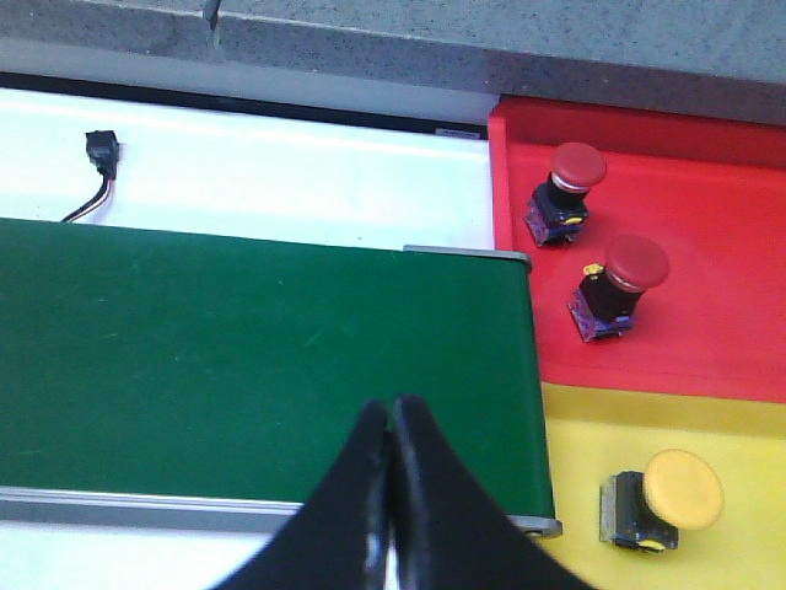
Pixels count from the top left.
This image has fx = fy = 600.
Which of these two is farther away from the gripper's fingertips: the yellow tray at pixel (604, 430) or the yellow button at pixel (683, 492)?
yellow tray
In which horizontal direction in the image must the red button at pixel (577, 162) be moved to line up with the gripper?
left
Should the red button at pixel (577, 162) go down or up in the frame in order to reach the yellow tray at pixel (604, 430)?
down
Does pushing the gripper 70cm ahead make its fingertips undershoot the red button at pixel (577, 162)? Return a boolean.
false
